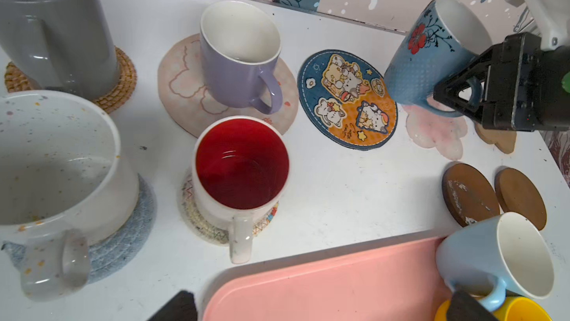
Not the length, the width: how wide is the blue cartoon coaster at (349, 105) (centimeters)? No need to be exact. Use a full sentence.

The span of the blue cartoon coaster at (349, 105) from edge to edge is 18 cm.

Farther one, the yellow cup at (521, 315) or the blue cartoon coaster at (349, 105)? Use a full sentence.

For the yellow cup at (521, 315) versus the blue cartoon coaster at (349, 105), the deeper object is the blue cartoon coaster.

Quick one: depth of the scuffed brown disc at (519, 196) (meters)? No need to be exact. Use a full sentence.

The depth of the scuffed brown disc at (519, 196) is 0.48 m.

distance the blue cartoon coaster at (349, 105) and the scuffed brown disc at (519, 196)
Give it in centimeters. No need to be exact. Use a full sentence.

A string stretched from the blue cartoon coaster at (349, 105) to the scuffed brown disc at (519, 196) would measure 35 cm.

